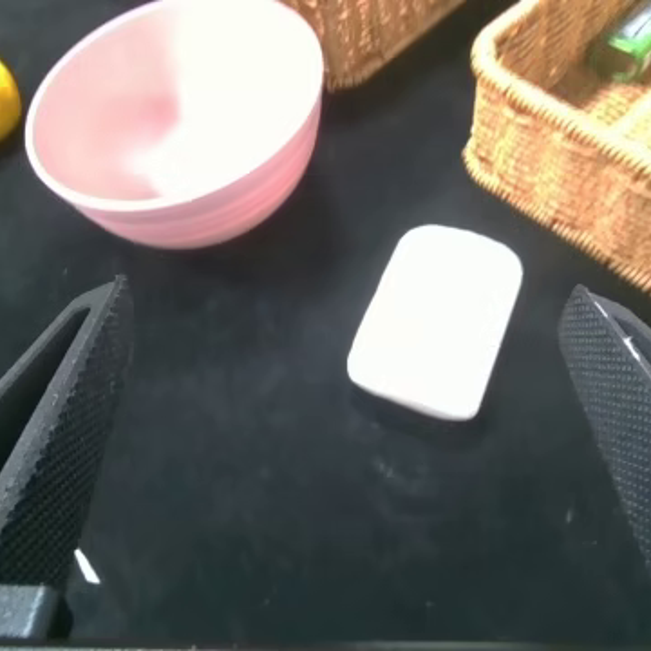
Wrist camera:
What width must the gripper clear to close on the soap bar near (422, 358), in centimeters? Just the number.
5.9
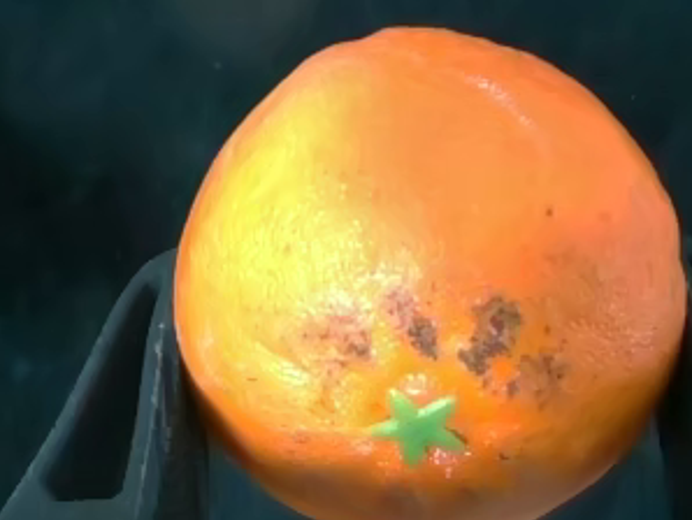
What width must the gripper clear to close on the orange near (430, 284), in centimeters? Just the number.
6.2
